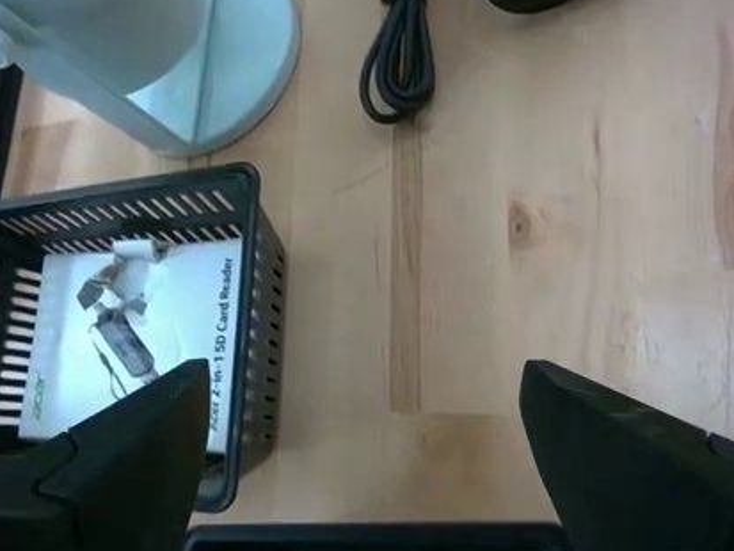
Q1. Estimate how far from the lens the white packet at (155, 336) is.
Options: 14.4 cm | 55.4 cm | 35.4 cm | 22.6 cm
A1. 22.6 cm

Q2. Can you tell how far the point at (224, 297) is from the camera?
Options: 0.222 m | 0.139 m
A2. 0.222 m

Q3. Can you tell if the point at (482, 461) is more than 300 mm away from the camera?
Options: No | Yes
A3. No

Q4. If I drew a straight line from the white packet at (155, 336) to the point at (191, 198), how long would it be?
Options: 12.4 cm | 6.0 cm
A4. 6.0 cm

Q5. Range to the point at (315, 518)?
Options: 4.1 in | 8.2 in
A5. 8.2 in

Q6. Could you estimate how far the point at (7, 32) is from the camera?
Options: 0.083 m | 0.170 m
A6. 0.170 m

